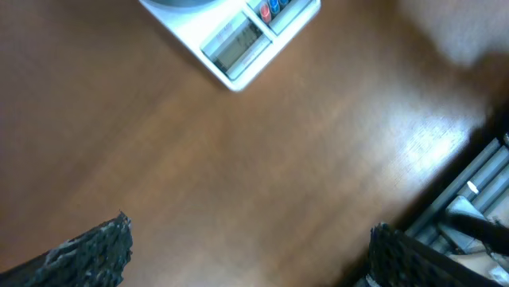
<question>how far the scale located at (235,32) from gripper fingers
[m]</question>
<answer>roughly 0.256 m</answer>
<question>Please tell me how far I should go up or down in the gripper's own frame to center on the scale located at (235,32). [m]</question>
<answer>up 0.057 m</answer>
